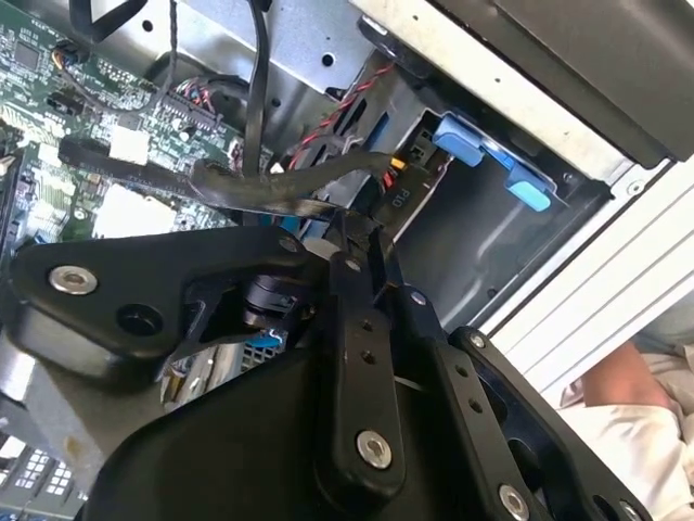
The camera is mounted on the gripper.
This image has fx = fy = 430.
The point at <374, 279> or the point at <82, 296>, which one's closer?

The point at <82, 296>.

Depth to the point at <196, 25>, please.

24 centimeters.

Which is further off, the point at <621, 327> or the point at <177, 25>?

The point at <621, 327>.

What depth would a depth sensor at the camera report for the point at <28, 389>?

6 centimeters.

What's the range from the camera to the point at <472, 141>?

14 centimeters.

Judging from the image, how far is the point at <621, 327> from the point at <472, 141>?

37 centimeters.

